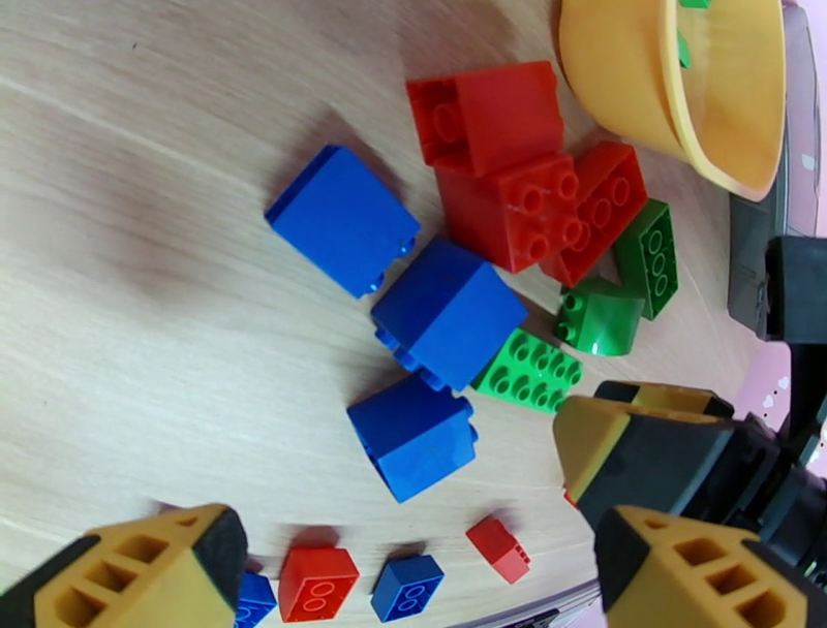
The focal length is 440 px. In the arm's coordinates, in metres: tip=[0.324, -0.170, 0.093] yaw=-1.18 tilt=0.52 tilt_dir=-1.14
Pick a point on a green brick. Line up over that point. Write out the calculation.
Green brick: pixel (529, 374)
Going straight down, the gripper lands at: (308, 365)
Error right in the image ≈ 0.092 m
Error up in the image ≈ -0.021 m
Image right, in the arm's axes = (cos(yaw), sin(yaw)) = (cos(-1.18), sin(-1.18)) = (0.381, -0.925)
Image up, in the arm's axes = (-sin(yaw), cos(yaw)) = (0.925, 0.381)
Move = error right · image right + error up · image up = 0.092 · (0.381, -0.925) + (-0.021) · (0.925, 0.381) = (0.016, -0.093) m
Target = tip + move = (0.324, -0.170) + (0.016, -0.093) = (0.340, -0.263) m
Distance to move = √(0.016² + (-0.093)²) = 0.094 m
Lined up already (within 0.02 m)? 0.094 ≥ 0.02, so no
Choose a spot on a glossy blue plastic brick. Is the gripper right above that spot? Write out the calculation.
Glossy blue plastic brick: pixel (337, 212)
Going straight down, the gripper lands at: (308, 365)
Error right in the image ≈ 0.010 m
Error up in the image ≈ 0.058 m
Image right, in the arm's axes = (cos(yaw), sin(yaw)) = (cos(-1.18), sin(-1.18)) = (0.381, -0.925)
Image up, in the arm's axes = (-sin(yaw), cos(yaw)) = (0.925, 0.381)
Move = error right · image right + error up · image up = 0.010 · (0.381, -0.925) + 0.058 · (0.925, 0.381) = (0.057, 0.013) m
Target = tip + move = (0.324, -0.170) + (0.057, 0.013) = (0.381, -0.157) m
Distance to move = √(0.057² + 0.013²) = 0.058 m
Lined up (within 0.02 m)? 0.058 ≥ 0.02, so no
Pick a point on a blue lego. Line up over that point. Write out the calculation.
Blue lego: pixel (449, 312)
Going straight down, the gripper lands at: (308, 365)
Error right in the image ≈ 0.039 m
Error up in the image ≈ 0.026 m
Image right, in the arm's axes = (cos(yaw), sin(yaw)) = (cos(-1.18), sin(-1.18)) = (0.381, -0.925)
Image up, in the arm's axes = (-sin(yaw), cos(yaw)) = (0.925, 0.381)
Move = error right · image right + error up · image up = 0.039 · (0.381, -0.925) + 0.026 · (0.925, 0.381) = (0.039, -0.026) m
Target = tip + move = (0.324, -0.170) + (0.039, -0.026) = (0.363, -0.196) m
Distance to move = √(0.039² + (-0.026)²) = 0.047 m
Lined up already (within 0.02 m)? 0.047 ≥ 0.02, so no
